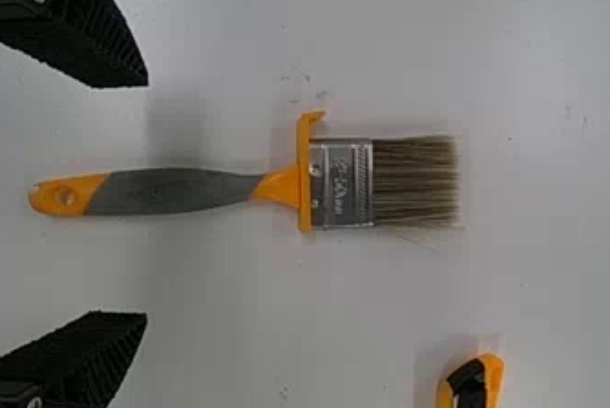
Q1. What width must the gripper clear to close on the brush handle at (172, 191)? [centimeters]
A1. 2.3 centimeters

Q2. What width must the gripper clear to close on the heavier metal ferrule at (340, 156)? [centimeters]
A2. 3.4 centimeters

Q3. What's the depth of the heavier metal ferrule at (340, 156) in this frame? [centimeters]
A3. 21.4 centimeters

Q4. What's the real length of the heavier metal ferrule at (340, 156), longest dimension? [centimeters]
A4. 4.8 centimeters

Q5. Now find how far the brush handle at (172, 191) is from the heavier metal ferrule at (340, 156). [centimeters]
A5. 9.1 centimeters

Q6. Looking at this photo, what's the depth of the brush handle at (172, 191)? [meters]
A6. 0.206 meters

